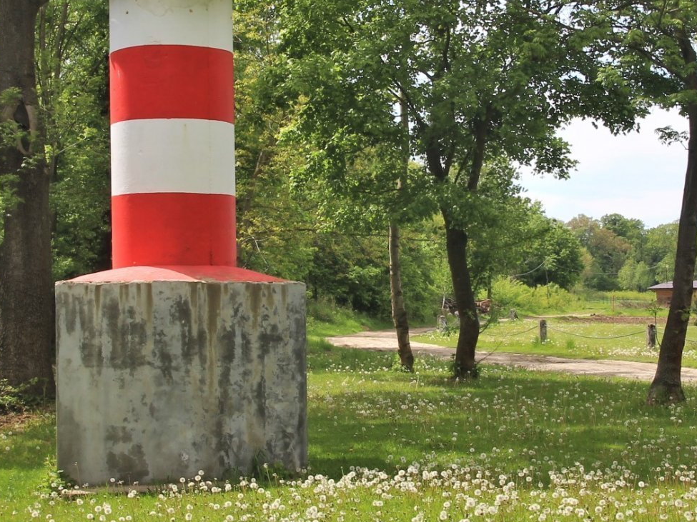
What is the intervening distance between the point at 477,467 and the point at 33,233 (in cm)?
1150

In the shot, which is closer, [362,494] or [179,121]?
[362,494]

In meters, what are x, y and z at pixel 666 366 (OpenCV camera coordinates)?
(6.51, 2.16, 20.89)

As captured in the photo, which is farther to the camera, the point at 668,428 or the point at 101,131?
the point at 101,131

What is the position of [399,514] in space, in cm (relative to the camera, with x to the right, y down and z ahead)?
(50, 244, 996)

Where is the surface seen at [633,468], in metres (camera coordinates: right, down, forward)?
(3.68, 2.68, 13.26)

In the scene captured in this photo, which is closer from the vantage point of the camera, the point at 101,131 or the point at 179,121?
the point at 179,121

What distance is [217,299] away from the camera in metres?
13.0

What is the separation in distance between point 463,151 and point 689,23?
705cm

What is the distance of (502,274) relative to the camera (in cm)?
3015

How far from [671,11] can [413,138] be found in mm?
7057

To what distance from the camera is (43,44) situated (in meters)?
29.4

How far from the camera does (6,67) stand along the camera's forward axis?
20.5 meters

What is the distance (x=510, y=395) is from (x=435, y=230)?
6.96m

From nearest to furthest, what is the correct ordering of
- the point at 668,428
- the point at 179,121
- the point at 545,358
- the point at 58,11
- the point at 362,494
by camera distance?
the point at 362,494 < the point at 179,121 < the point at 668,428 < the point at 58,11 < the point at 545,358

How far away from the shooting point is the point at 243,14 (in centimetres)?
3059

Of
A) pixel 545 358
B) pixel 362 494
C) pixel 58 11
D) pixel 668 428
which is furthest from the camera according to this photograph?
pixel 545 358

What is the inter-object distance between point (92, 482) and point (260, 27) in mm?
19963

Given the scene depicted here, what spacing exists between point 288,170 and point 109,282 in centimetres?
1983

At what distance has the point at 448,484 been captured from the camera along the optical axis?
11.7 meters

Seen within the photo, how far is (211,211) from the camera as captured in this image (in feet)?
45.1

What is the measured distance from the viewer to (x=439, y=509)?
33.3 ft

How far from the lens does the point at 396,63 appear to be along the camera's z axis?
22.9 meters
